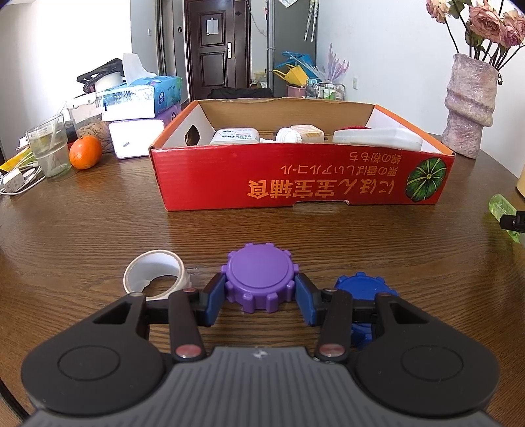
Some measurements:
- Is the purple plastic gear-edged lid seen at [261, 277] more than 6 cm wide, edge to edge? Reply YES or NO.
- NO
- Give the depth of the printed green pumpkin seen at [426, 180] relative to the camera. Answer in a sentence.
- That's 22.5 cm.
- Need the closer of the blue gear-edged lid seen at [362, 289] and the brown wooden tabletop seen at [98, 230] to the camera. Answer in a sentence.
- The nearer one is the blue gear-edged lid.
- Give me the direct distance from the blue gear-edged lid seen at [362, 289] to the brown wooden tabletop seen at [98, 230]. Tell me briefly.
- About 24.8 cm.
